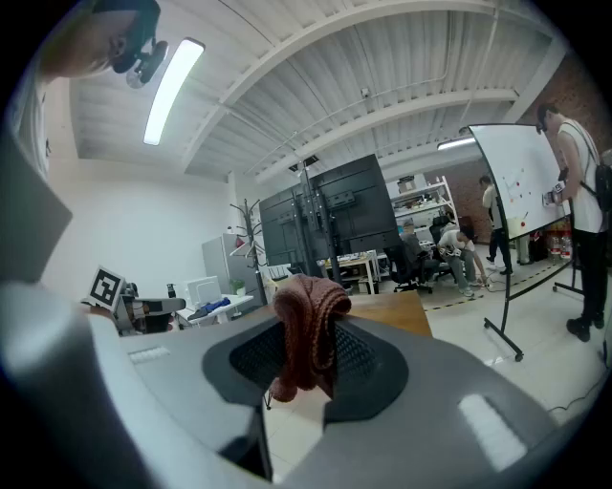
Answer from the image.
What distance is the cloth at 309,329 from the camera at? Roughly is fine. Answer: 0.1 m
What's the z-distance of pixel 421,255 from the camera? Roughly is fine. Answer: 1.7 m
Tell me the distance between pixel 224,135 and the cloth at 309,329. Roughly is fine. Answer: 2.5 m
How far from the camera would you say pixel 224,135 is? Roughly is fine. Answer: 1.6 m
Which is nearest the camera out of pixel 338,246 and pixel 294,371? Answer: pixel 294,371
